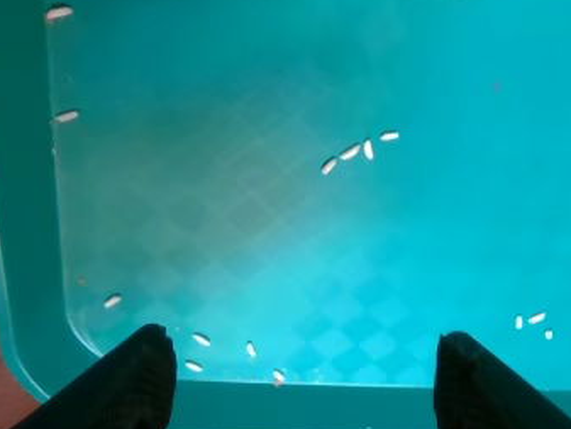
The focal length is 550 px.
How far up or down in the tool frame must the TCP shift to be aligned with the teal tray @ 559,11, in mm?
up by 44
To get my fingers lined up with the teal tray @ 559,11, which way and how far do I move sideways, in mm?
right by 66
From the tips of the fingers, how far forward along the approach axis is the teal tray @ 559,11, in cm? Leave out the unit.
7.4
